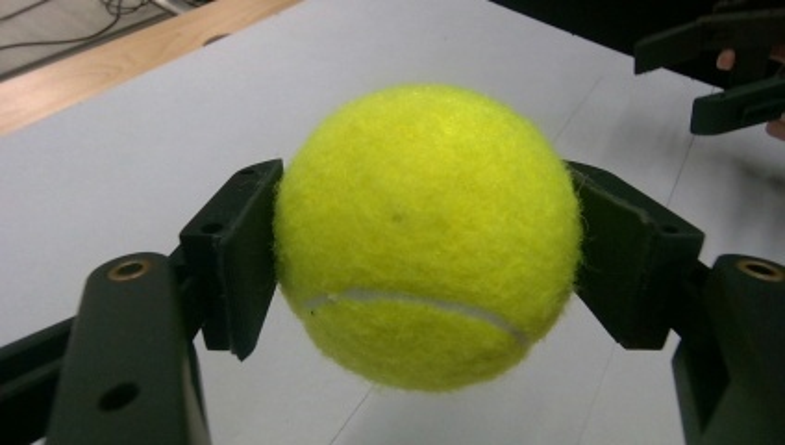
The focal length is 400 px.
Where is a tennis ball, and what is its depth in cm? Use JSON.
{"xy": [426, 227], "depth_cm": 5.8}
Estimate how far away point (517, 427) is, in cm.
18.9
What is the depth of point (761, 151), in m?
0.348
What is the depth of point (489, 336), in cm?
6.3
